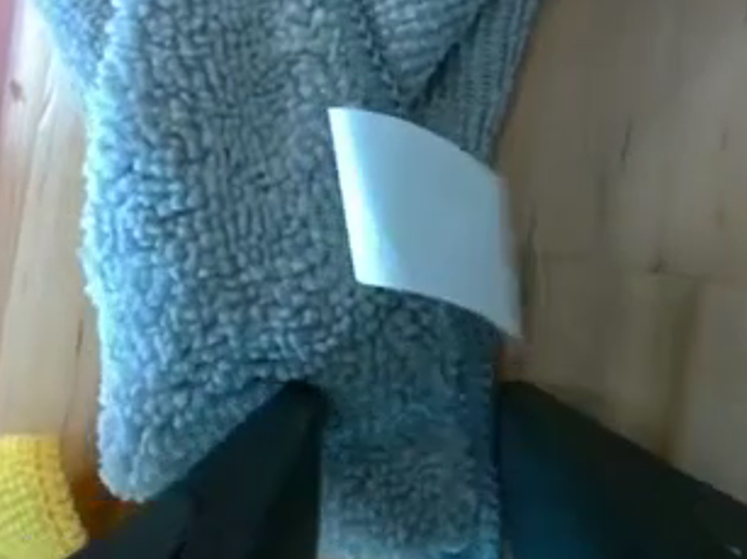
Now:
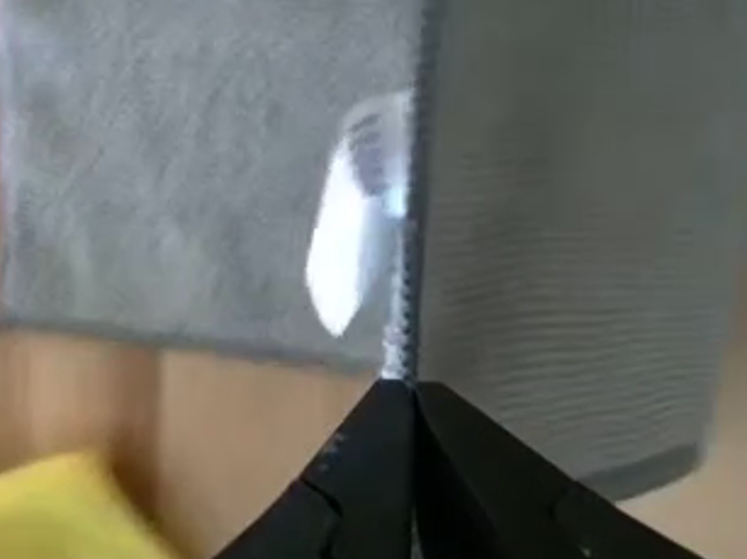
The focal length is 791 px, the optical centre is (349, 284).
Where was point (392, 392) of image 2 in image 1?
on the gripper
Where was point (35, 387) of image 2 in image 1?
[1, 334]
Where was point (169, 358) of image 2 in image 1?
hidden
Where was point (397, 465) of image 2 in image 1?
on the gripper
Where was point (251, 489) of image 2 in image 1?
hidden
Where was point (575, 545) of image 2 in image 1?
on the gripper
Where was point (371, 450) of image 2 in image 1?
on the gripper
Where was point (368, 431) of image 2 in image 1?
on the gripper
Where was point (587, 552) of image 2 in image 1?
on the gripper
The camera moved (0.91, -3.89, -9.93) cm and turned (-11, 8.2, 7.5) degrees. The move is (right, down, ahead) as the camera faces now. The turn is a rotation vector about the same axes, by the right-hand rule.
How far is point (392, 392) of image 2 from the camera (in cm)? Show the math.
Match in image 1: it moves with the camera, so can't triangulate
Estimated depth ≈ 10.0 cm
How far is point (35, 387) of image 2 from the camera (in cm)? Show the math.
Match in image 1: (1, 334)
Lens distortion: small
Corrected for the turn = (1, 334) rotated by (11, -8.2, -7.5) degrees = (-144, 236)
Shift in x = -144 − 35 = -179 px
Pixels from centre = -144 − 349 = -493 px
Depth = (focal length × move right − pixels from centre × move ahead) / shift = (791 × 0.91 − (-493) × (-9.93)) / (-179) = (719.81 − 4895.49) / (-179) = -4175.68 / (-179) = 23.3 cm
